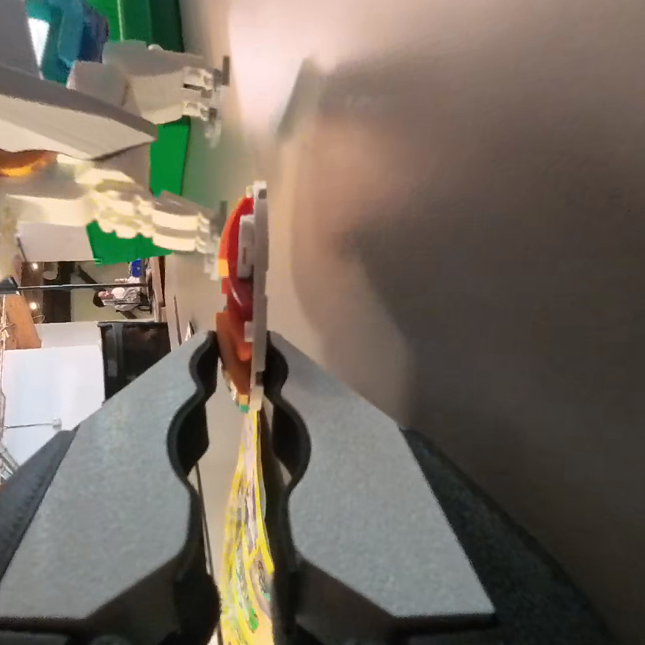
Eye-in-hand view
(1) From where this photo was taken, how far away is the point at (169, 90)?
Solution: Estimated at 212 mm.
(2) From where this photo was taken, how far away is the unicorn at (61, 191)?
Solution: Estimated at 175 mm.
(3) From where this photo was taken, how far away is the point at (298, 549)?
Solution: Estimated at 69 mm.
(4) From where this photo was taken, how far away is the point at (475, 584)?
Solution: Estimated at 68 mm.
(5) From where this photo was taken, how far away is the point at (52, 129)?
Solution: Estimated at 160 mm.
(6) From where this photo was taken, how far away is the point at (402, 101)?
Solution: Estimated at 120 mm.
